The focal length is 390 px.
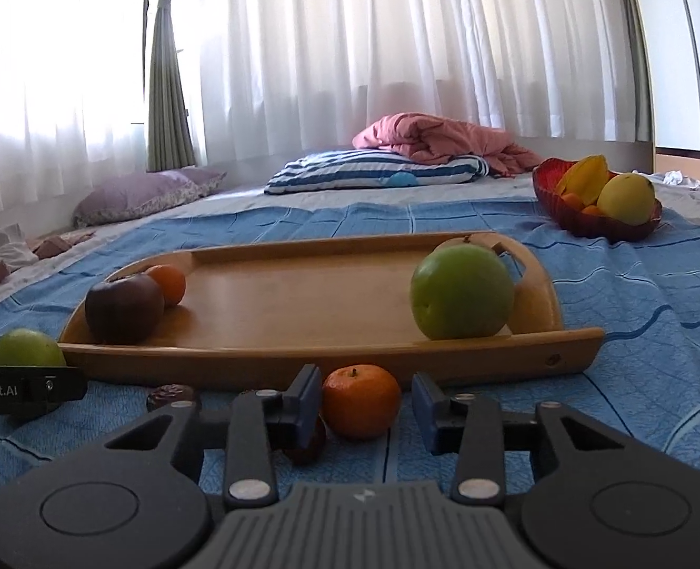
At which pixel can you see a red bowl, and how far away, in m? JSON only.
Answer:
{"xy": [597, 225], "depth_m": 0.451}

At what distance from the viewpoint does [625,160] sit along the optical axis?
1497 millimetres

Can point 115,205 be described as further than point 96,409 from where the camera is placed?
Yes

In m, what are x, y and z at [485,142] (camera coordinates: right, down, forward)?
(0.483, -0.512, 1.289)

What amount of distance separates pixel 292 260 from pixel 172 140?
156.8cm

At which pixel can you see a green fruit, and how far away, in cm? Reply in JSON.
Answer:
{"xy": [463, 293], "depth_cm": 19.7}

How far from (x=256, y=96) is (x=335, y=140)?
18.17 inches

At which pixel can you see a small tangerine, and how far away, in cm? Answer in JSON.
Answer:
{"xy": [168, 283], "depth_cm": 31.1}

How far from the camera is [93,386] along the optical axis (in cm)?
21.7

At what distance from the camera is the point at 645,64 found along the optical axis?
4.030ft

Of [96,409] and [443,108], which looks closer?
[96,409]

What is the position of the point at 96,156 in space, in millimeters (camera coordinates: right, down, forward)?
(-1041, -518, 1297)

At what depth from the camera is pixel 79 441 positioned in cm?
16.2

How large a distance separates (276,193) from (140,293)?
1.100m

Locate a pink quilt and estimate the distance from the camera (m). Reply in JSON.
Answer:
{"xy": [439, 138], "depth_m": 1.159}

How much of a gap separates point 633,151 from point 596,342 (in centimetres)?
191.5

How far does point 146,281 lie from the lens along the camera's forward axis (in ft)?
0.885

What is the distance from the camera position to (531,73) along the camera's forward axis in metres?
1.479

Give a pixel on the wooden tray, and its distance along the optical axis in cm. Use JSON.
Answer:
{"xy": [292, 304], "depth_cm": 31.5}

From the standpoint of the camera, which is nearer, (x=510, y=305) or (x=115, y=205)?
(x=510, y=305)

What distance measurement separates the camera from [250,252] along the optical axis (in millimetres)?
447

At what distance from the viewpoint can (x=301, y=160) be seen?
4.619ft
